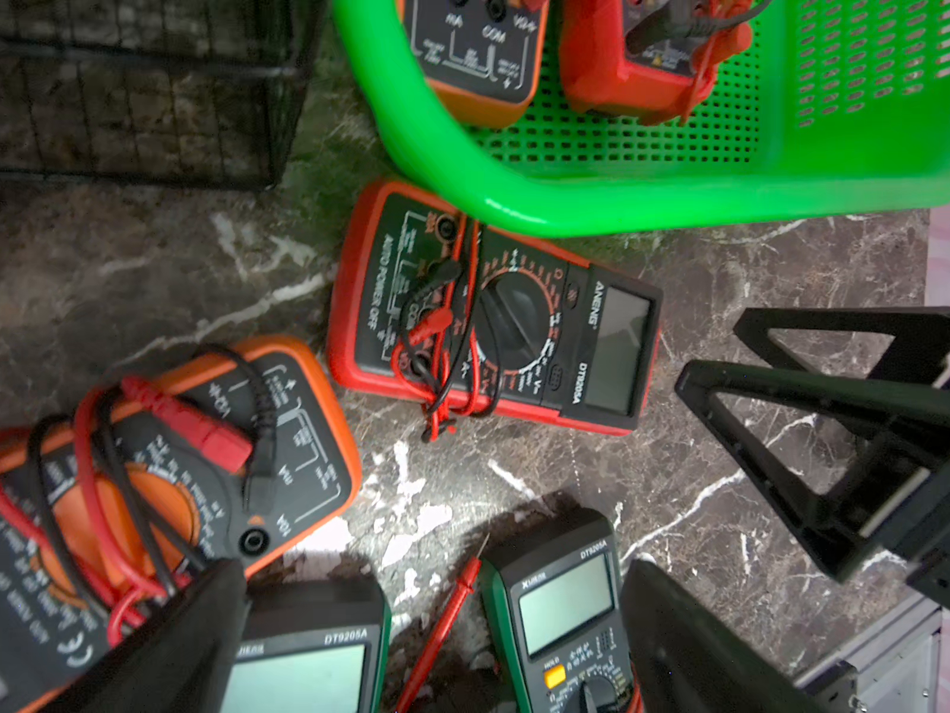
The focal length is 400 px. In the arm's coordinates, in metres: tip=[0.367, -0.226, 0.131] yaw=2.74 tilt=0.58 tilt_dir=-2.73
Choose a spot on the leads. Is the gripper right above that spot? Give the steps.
Leads: pixel (432, 325)
Going straight down, the gripper lands at: (357, 475)
Gap right in the image: about 0.029 m
Gap up in the image: about 0.058 m
Image right, in the arm's axes = (cos(yaw), sin(yaw)) = (cos(2.74), sin(2.74)) = (-0.920, 0.391)
Image up, in the arm's axes = (-sin(yaw), cos(yaw)) = (-0.391, -0.920)
Move = gap right * image right + gap up * image up = 0.029 * (-0.920, 0.391) + 0.058 * (-0.391, -0.920) = (-0.049, -0.042) m
Target = tip + move = (0.367, -0.226) + (-0.049, -0.042) = (0.318, -0.268) m
Length of the move = sqrt((-0.049)^2 + (-0.042)^2) = 0.065 m
Lined up (within 0.02 m)? 0.065 >= 0.02, so no
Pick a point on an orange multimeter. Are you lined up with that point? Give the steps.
Orange multimeter: pixel (296, 426)
Going straight down, the gripper lands at: (357, 475)
Gap right in the image: about -0.023 m
Gap up in the image: about 0.022 m
Image right, in the arm's axes = (cos(yaw), sin(yaw)) = (cos(2.74), sin(2.74)) = (-0.920, 0.391)
Image up, in the arm's axes = (-sin(yaw), cos(yaw)) = (-0.391, -0.920)
Move = gap right * image right + gap up * image up = -0.023 * (-0.920, 0.391) + 0.022 * (-0.391, -0.920) = (0.013, -0.029) m
Target = tip + move = (0.367, -0.226) + (0.013, -0.029) = (0.380, -0.255) m
Length of the move = sqrt(0.013^2 + (-0.029)^2) = 0.032 m
Lined up (within 0.02 m)? 0.032 >= 0.02, so no
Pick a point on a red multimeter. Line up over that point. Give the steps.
Red multimeter: pixel (493, 308)
Going straight down, the gripper lands at: (357, 475)
Gap right in the image: about 0.065 m
Gap up in the image: about 0.065 m
Image right, in the arm's axes = (cos(yaw), sin(yaw)) = (cos(2.74), sin(2.74)) = (-0.920, 0.391)
Image up, in the arm's axes = (-sin(yaw), cos(yaw)) = (-0.391, -0.920)
Move = gap right * image right + gap up * image up = 0.065 * (-0.920, 0.391) + 0.065 * (-0.391, -0.920) = (-0.085, -0.034) m
Target = tip + move = (0.367, -0.226) + (-0.085, -0.034) = (0.282, -0.260) m
Length of the move = sqrt((-0.085)^2 + (-0.034)^2) = 0.092 m
Lined up before the move (within 0.02 m)? 0.092 >= 0.02, so no
